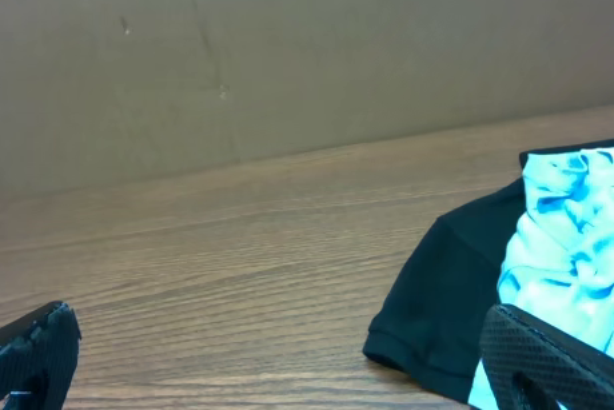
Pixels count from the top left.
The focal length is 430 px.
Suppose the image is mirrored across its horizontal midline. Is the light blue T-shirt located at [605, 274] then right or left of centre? right
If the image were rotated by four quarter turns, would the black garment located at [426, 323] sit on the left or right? right
